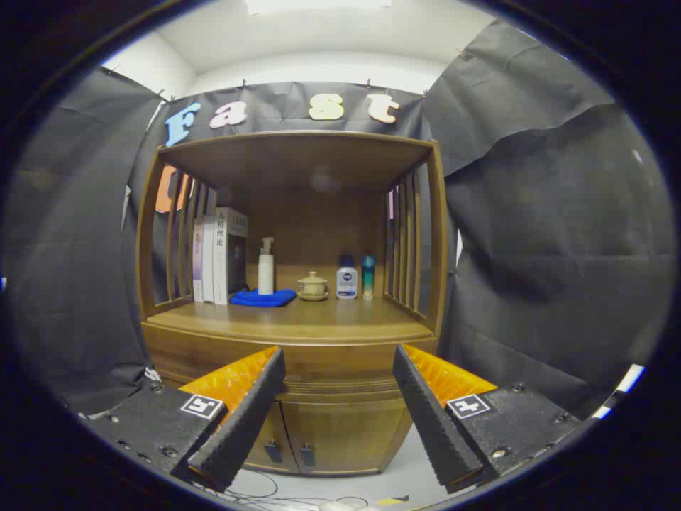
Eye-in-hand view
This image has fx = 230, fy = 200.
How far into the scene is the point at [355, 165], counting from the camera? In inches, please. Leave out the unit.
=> 20.6
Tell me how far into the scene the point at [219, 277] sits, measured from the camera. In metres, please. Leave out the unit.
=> 0.559
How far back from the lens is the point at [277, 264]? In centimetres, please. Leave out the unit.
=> 83.0
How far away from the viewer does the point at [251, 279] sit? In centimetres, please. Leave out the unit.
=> 73.8
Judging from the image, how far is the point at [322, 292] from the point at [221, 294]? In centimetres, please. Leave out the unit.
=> 30.7
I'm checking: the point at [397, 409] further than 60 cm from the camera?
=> No
